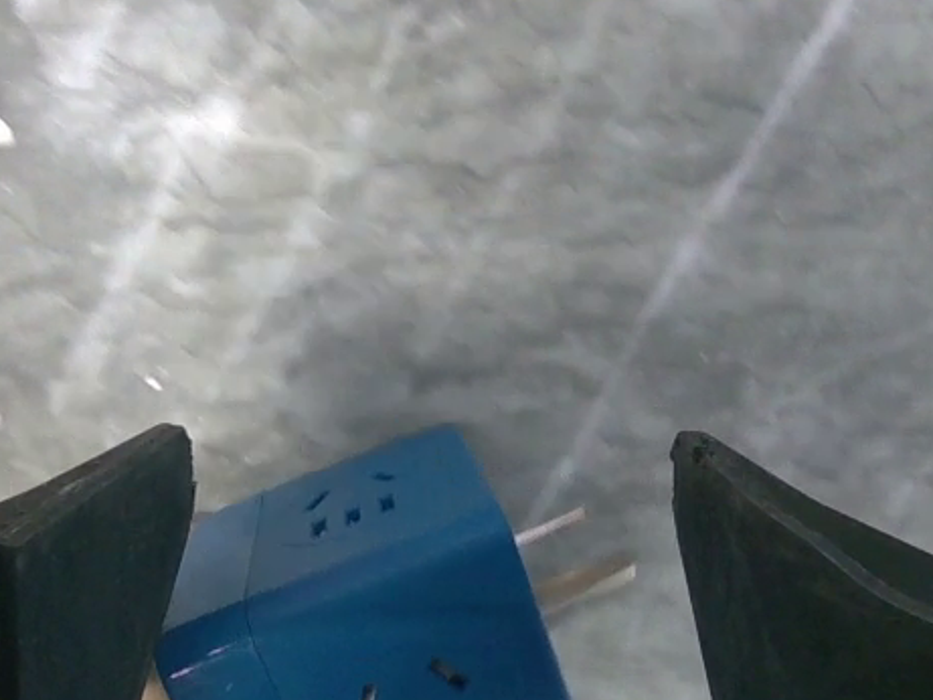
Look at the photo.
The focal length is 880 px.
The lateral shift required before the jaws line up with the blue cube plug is 1.1 cm to the left.
